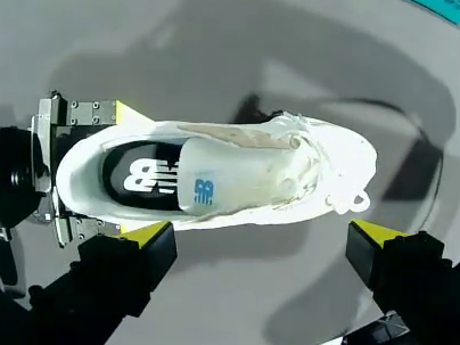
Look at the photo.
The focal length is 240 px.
To help a person at the camera spot the dark insole at column 132, row 174, should I tell them it's left or right of the tongue at column 221, row 181?
=> Left.
Swinging the camera left or right would put the dark insole at column 132, row 174 closer to the centre of view. Which is it?
=> Left.
